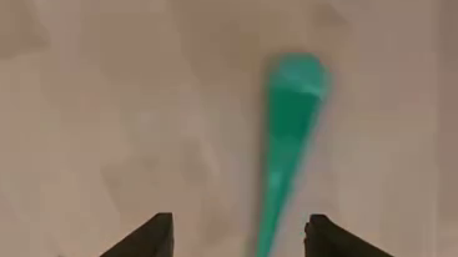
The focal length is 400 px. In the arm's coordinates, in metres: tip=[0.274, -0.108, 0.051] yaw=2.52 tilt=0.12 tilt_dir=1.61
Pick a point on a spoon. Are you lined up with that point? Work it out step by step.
Spoon: at (281, 170)
Spot straight below the gripper: (218, 144)
Offset right in the picture ≈ 0.025 m
Offset up in the picture ≈ -0.011 m
Picture right, in the arm's axes = (cos(yaw), sin(yaw)) = (cos(2.52), sin(2.52)) = (-0.813, 0.582)
Picture up, in the arm's axes = (-sin(yaw), cos(yaw)) = (-0.582, -0.813)
Move = offset right · picture right + offset up · picture up = 0.025 · (-0.813, 0.582) + (-0.011) · (-0.582, -0.813) = (-0.014, 0.023) m
Target = tip + move = (0.274, -0.108) + (-0.014, 0.023) = (0.260, -0.085) m
Distance to move = √((-0.014)² + 0.023²) = 0.027 m
Lined up (within 0.02 m)? 0.027 ≥ 0.02, so no
